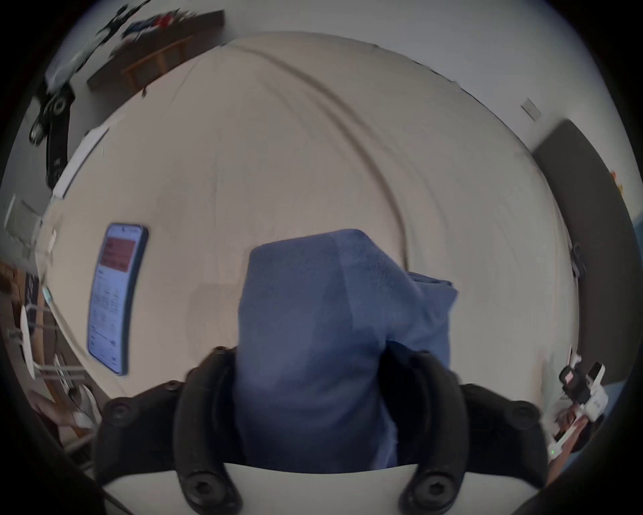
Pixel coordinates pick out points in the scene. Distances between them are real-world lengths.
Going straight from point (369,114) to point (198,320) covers 370 millimeters.
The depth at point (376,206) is 196 millimeters.
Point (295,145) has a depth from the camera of 210 millimeters.
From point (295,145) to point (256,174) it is 67 millimeters.
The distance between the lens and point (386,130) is 245 millimeters.
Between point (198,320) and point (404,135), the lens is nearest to point (198,320).
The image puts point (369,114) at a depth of 255 millimeters.
